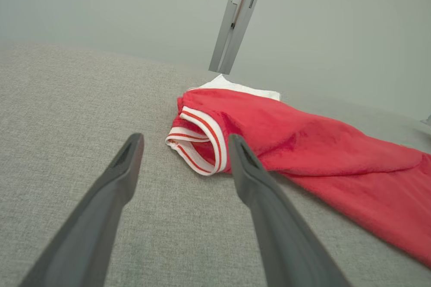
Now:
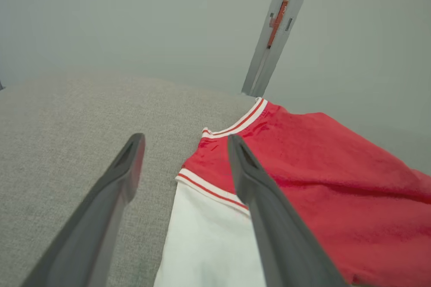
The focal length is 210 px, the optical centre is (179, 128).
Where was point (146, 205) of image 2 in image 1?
[94, 172]
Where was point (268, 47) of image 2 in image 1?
[232, 25]
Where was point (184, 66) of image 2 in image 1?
[149, 43]
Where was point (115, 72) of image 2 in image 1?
[69, 45]
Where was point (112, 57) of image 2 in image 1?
[71, 34]
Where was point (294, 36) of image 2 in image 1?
[256, 14]
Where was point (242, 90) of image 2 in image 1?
[208, 69]
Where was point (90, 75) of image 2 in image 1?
[41, 48]
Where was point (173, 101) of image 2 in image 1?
[130, 73]
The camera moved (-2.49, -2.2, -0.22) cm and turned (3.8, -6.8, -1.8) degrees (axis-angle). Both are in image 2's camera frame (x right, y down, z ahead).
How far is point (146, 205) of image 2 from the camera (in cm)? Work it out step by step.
Match in image 1: (94, 172)
Lens distortion: small
Without the rotation = (94, 172) rotated by (-3.8, 6.8, 1.8) degrees = (119, 182)
Parallax in x = 119 - 146 = -27 px
Pixels from centre = 119 - 179 = -60 px
Depth = (focal length * move right - pixels from centre * move ahead) / parallax = (210 * (-2.49) - (-60) * (-0.22)) / (-27) = (-522.9 - 13.2) / (-27) = -536.1 / (-27) = 19.9 cm
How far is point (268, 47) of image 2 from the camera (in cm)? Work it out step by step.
Match in image 1: (232, 25)
Lens distortion: small
Without the rotation = (232, 25) rotated by (-3.8, 6.8, 1.8) degrees = (260, 40)
Parallax in x = 260 - 268 = -8 px, too small to triangulate
Depth by eye ≈ 66.3 cm
